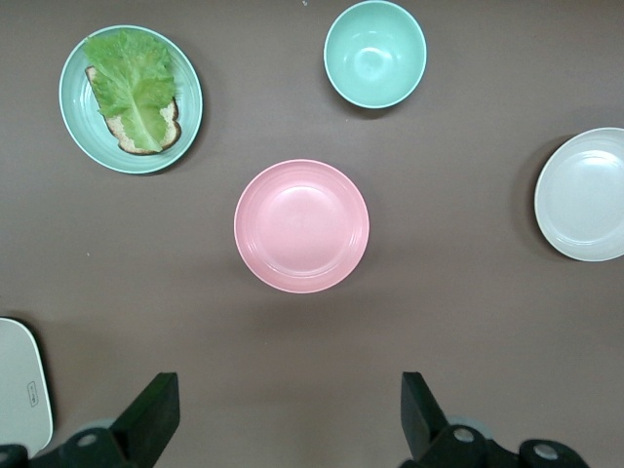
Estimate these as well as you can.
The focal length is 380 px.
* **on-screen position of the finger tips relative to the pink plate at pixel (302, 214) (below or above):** below
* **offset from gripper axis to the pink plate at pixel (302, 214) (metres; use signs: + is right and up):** -0.009, 0.061
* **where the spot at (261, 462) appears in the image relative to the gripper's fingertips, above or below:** below
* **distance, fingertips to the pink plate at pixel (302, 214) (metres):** 0.420
